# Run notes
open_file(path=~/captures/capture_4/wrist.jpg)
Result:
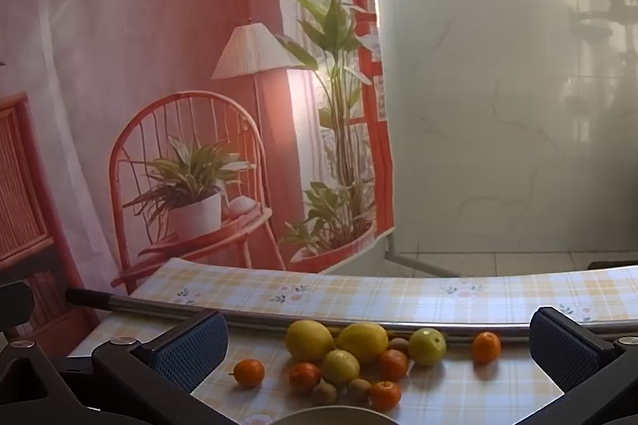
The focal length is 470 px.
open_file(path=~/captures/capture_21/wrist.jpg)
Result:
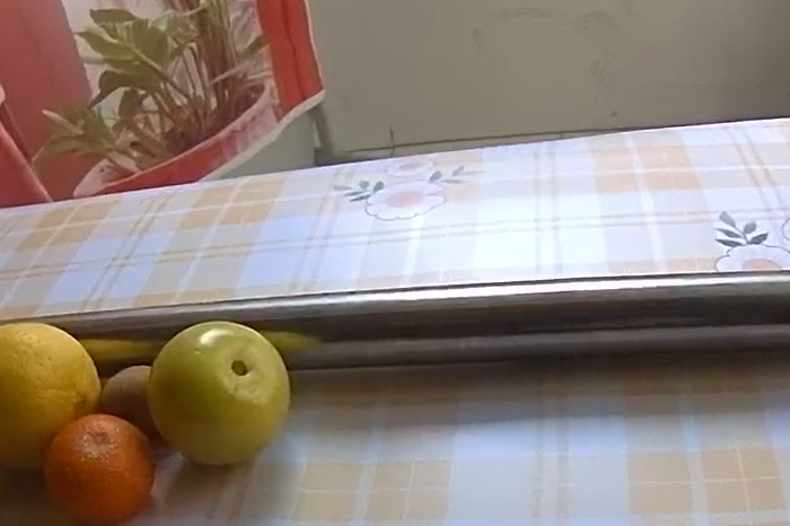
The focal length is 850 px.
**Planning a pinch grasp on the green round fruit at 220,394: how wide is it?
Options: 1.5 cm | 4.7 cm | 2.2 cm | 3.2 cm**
4.7 cm

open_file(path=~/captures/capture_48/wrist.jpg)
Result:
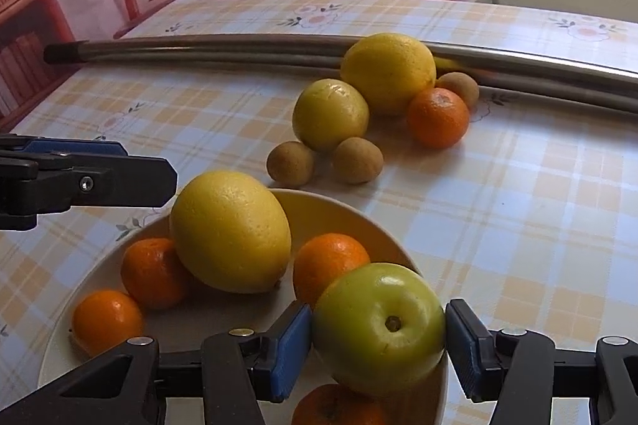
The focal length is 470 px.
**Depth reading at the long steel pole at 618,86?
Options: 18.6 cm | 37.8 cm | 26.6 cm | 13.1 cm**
26.6 cm

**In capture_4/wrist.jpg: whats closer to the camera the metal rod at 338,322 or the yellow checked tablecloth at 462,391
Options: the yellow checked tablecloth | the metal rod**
the yellow checked tablecloth

